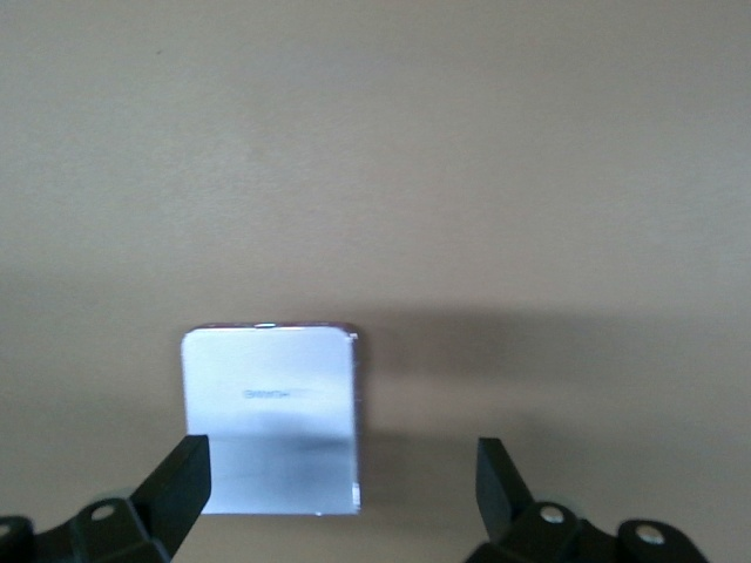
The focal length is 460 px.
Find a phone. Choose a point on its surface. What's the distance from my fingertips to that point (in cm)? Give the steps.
Where the fingertips would meet: pixel (348, 448), depth ≈ 16.4 cm
Phone: pixel (270, 386), depth ≈ 19.9 cm
Forward = object depth - fingertip depth = 19.9 - 16.4 = 3.5 cm
Right of the fingertips ≈ -3.7 cm
Down from the fingertips ≈ -1.4 cm
Total distance = √(forward² + right² + down²) = √(3.5² + (-3.7)² + (-1.4)²) = 5.3 cm
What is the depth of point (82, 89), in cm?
20.4
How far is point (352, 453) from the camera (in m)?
0.20
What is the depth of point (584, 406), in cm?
21.2
